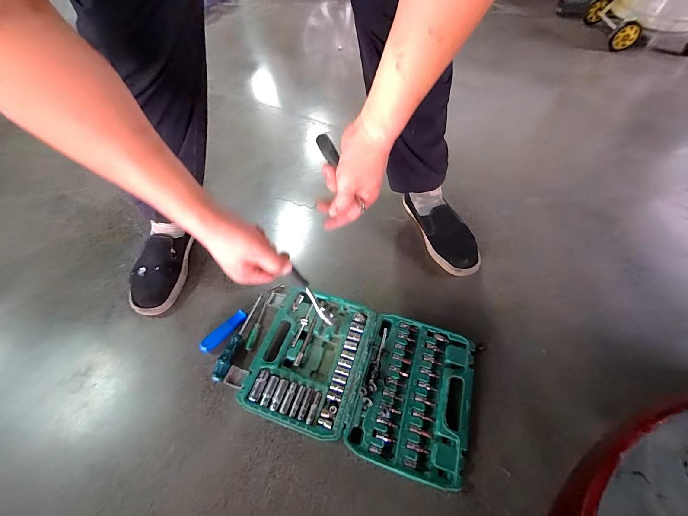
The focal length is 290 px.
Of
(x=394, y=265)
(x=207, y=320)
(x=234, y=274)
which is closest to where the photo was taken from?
(x=234, y=274)

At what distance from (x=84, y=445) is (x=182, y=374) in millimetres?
175

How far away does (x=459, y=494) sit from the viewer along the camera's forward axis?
459 mm

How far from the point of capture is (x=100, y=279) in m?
0.677

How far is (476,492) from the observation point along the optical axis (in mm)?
464

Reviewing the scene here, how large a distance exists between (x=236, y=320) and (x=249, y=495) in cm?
29.3

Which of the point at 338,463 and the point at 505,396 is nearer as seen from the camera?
the point at 338,463

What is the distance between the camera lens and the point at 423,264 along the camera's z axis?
2.301ft

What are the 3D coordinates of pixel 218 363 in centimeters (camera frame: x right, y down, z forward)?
(-23.4, 19.8, 54.4)

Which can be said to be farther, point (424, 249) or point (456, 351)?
point (424, 249)

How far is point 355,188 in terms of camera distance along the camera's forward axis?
0.379 m

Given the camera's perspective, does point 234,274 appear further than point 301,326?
No

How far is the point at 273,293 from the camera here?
0.639 m

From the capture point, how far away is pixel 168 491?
0.461 meters

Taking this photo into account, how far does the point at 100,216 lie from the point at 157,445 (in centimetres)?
62.4

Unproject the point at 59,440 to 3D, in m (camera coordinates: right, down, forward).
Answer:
(-0.489, 0.314, 0.500)

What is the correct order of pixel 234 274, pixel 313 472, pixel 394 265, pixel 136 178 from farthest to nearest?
pixel 394 265 > pixel 313 472 > pixel 234 274 > pixel 136 178

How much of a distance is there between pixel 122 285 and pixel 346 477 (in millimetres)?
621

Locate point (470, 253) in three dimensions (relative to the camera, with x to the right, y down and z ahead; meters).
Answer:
(0.291, -0.011, 0.670)

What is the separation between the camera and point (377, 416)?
0.493 metres

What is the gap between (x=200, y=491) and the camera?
1.519ft

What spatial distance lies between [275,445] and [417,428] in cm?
24.3

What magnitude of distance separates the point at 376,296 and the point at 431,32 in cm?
49.5
